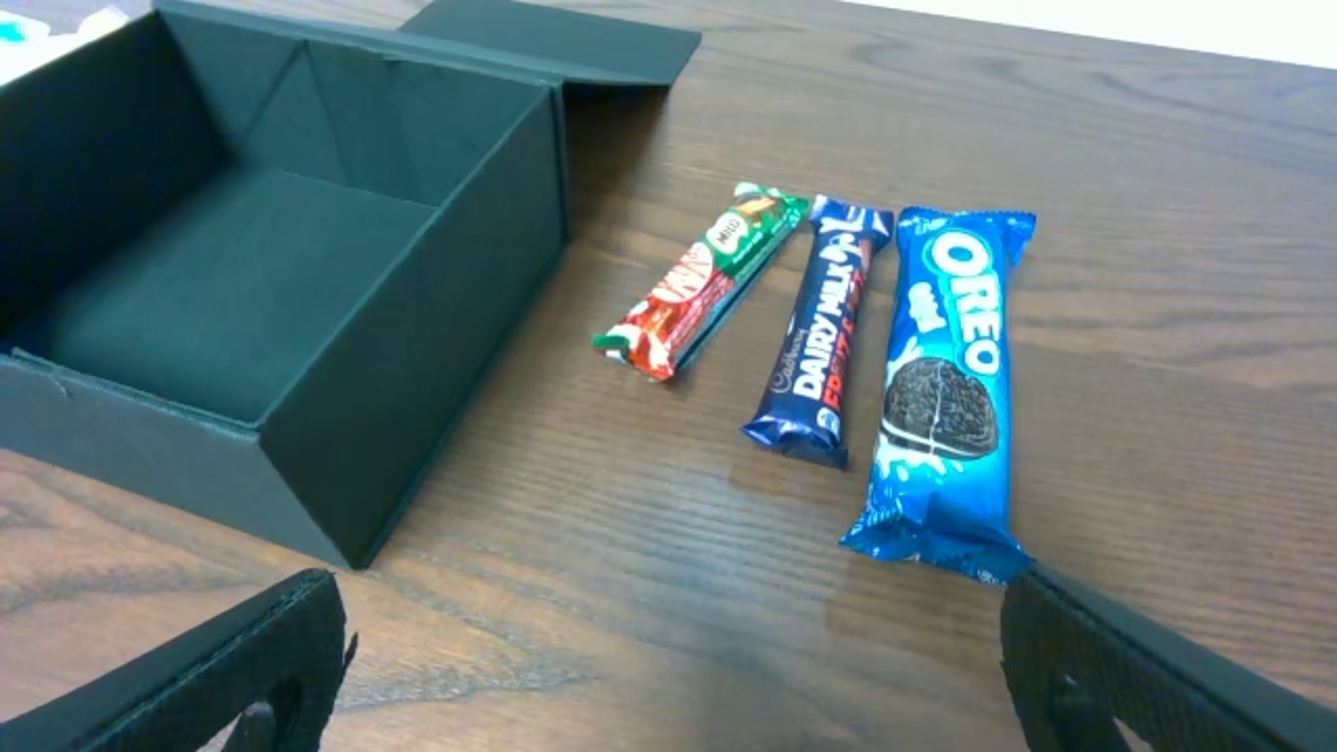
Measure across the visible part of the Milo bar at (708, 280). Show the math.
Physical span: about 3.0 cm
Opposite edges: (683, 257), (732, 303)
Span in the image = sqrt((732 - 683)^2 + (303 - 257)^2) = 67 px
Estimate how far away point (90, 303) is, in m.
0.288
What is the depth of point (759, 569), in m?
0.227
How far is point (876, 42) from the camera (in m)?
0.477
